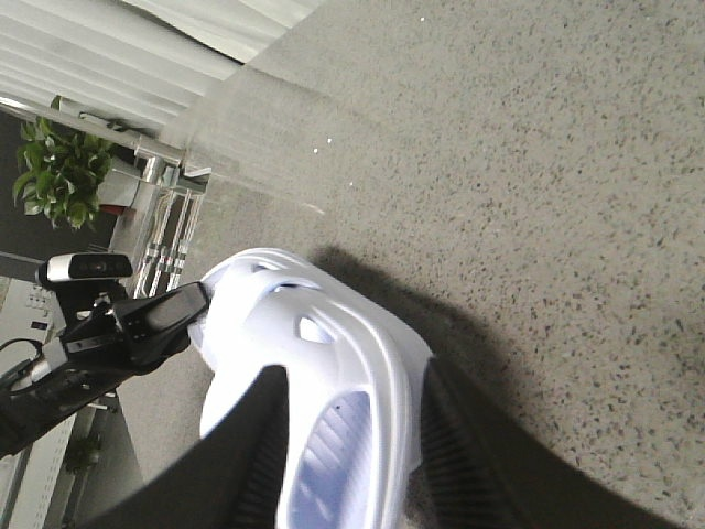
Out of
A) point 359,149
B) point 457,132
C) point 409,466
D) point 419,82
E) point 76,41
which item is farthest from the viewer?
point 76,41

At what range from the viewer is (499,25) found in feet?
1.074

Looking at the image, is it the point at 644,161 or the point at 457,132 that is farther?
the point at 457,132

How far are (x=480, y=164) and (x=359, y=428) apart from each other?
163 millimetres

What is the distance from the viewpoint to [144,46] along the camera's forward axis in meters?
0.926

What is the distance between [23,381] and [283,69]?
456 millimetres

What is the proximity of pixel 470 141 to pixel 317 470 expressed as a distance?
0.659ft

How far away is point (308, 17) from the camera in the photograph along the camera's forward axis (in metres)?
0.661

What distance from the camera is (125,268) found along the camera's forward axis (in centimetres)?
48.4

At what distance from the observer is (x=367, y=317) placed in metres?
0.252

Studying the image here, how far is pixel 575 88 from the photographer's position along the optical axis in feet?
0.858

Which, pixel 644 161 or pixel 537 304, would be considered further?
pixel 537 304

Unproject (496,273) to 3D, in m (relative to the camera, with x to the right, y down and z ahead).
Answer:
(0.070, 0.010, 0.272)

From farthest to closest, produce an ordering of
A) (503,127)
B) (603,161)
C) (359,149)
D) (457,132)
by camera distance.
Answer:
(359,149)
(457,132)
(503,127)
(603,161)

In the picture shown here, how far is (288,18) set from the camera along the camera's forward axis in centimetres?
69.0

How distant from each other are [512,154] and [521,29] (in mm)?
80

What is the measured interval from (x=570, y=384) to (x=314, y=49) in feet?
1.651

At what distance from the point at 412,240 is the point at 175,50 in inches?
29.77

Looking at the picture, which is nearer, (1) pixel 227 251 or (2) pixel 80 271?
(2) pixel 80 271

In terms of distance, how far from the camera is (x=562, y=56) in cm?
27.5

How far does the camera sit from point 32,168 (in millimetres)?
1622

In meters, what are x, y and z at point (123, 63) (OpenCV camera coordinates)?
(-0.452, -0.368, 1.055)

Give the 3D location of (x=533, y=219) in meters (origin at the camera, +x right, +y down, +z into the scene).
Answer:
(0.085, -0.016, 0.261)
